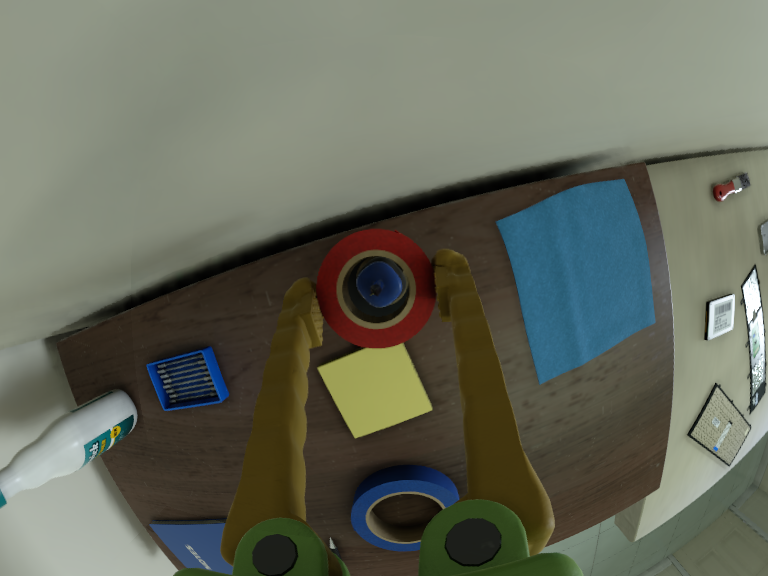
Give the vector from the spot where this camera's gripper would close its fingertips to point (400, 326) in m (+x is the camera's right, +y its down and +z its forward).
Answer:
(0.013, 0.021, -0.008)

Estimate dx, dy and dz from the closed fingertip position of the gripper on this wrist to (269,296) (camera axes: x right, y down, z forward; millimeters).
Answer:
(-97, 9, 100)

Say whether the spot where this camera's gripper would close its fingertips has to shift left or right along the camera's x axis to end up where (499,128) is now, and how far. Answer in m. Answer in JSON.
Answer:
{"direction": "right", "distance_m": 0.065}

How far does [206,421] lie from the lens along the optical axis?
289 mm

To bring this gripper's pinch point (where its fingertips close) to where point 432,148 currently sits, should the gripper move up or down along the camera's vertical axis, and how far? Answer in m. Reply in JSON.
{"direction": "up", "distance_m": 0.074}

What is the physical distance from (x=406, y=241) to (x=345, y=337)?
0.059 meters

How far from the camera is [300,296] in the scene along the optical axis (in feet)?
0.516

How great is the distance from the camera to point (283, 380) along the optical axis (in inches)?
3.88

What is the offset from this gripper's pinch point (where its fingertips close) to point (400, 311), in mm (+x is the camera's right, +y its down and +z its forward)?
(13, 13, -4)

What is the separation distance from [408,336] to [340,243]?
2.34 inches

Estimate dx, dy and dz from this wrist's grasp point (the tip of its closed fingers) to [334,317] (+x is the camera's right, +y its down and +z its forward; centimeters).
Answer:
(-2.2, 1.6, -0.7)

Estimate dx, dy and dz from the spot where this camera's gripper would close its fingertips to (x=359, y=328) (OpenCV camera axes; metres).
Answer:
(-0.009, 0.022, -0.007)

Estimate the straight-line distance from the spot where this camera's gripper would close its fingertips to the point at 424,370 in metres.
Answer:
0.131

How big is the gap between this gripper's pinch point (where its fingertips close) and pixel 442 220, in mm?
117

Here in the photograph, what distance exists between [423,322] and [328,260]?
5.8cm

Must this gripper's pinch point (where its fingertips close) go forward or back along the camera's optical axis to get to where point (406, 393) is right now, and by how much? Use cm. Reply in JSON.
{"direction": "forward", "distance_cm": 9.3}

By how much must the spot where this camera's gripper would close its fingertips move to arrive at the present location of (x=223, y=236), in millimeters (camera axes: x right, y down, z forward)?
(-114, -37, 41)

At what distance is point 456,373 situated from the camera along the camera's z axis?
0.274m

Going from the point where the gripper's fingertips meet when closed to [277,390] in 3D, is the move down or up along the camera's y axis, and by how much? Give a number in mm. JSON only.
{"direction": "down", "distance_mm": 33}

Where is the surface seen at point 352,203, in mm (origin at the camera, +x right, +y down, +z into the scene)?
(-25, -67, 250)
